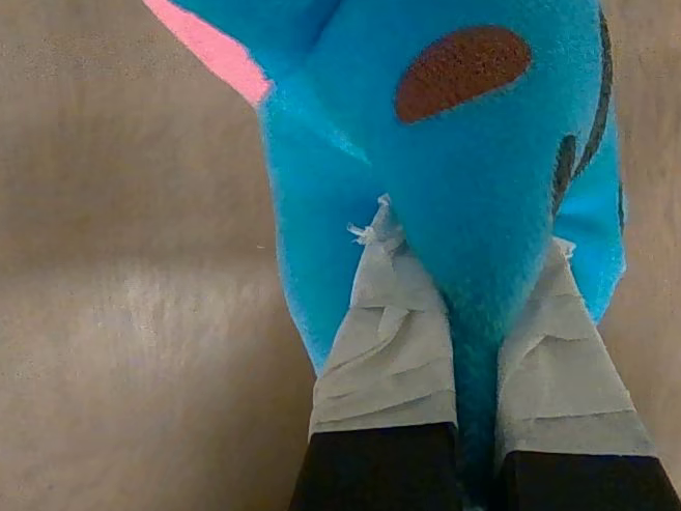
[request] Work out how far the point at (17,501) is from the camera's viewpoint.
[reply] ~58 cm
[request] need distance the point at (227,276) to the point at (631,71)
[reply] ~41 cm
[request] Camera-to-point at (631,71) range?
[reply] ~60 cm
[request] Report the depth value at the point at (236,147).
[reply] ~51 cm
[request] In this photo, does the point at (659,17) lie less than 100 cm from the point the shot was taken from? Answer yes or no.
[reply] Yes
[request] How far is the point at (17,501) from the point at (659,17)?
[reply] ~70 cm
